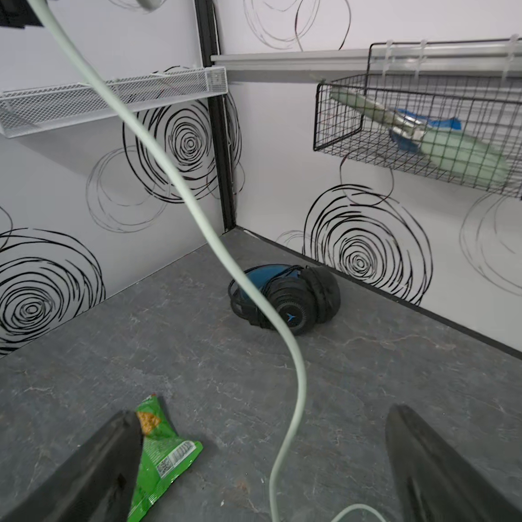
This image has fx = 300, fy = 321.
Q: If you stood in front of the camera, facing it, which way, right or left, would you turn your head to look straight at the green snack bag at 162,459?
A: Right
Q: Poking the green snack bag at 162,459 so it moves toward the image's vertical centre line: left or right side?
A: Left
